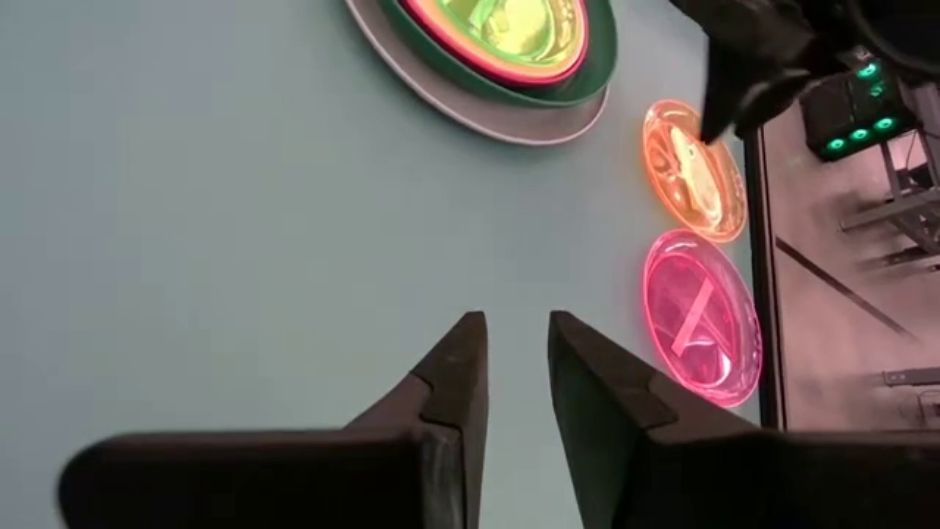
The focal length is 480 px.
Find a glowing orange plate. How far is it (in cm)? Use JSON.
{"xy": [693, 174], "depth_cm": 48.7}
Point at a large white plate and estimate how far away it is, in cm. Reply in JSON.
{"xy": [536, 127], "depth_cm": 37.4}
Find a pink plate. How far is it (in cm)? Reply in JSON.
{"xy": [696, 296], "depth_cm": 43.1}
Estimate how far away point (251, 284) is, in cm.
24.0
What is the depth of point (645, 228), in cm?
42.5
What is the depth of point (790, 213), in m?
2.56
